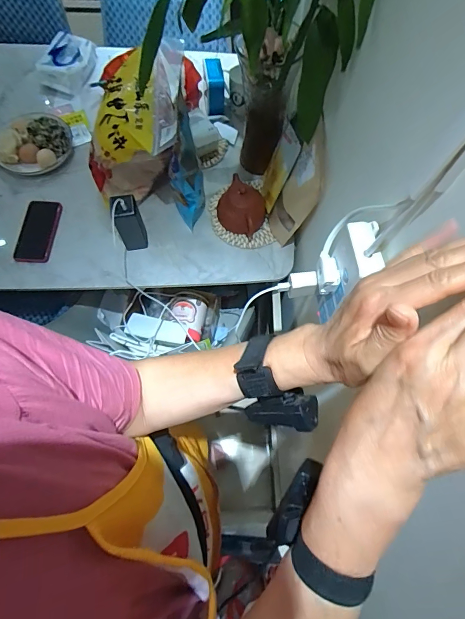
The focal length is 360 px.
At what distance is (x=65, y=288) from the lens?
80.0 cm

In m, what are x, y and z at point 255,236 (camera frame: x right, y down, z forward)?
(0.056, -0.172, 0.855)

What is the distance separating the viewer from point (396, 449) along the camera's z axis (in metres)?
0.210

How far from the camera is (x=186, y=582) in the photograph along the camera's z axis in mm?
343

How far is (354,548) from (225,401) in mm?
171

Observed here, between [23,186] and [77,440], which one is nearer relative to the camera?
[77,440]

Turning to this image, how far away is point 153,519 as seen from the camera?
317 millimetres

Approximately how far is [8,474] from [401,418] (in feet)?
0.770

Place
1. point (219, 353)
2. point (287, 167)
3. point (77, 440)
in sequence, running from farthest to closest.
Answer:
1. point (287, 167)
2. point (219, 353)
3. point (77, 440)

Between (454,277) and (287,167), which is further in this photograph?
(287,167)

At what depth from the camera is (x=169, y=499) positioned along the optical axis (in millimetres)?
374

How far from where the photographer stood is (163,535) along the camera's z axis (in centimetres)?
32.1

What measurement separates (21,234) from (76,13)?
6.525 feet

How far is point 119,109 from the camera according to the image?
70.5cm

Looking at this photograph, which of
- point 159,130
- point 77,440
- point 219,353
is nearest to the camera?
point 77,440

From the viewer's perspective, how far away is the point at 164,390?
370 mm

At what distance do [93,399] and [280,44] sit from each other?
0.657 meters

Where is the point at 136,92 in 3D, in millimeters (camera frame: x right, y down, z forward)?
(-183, -418, 708)

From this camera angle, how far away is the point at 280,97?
0.781 m

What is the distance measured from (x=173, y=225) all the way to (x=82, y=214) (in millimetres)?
214

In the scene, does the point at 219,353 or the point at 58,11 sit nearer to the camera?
the point at 219,353

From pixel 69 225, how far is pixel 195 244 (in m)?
0.296

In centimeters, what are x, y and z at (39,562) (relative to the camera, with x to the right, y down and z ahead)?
(-11.2, 14.8, 21.2)
